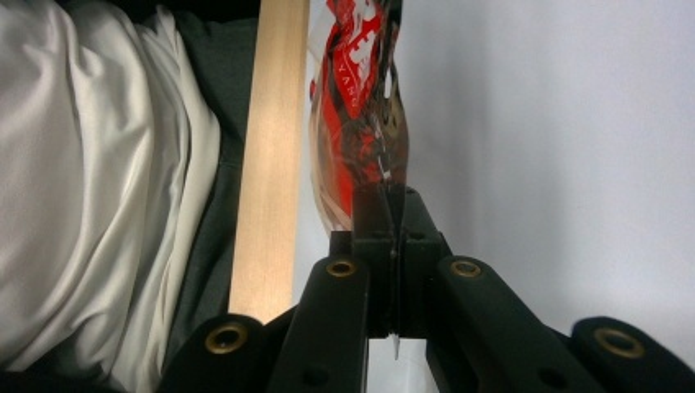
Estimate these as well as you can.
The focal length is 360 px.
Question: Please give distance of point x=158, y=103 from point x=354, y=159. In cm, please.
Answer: About 26.2 cm apart.

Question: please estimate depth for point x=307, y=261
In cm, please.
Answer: It's roughly 26.0 cm from the lens.

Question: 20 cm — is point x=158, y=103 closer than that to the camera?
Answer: No.

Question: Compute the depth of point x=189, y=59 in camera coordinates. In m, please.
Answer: Roughly 0.356 m from the viewpoint.

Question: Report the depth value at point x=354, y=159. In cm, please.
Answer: Somewhere near 12.4 cm.

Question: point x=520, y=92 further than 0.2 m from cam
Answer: Yes.

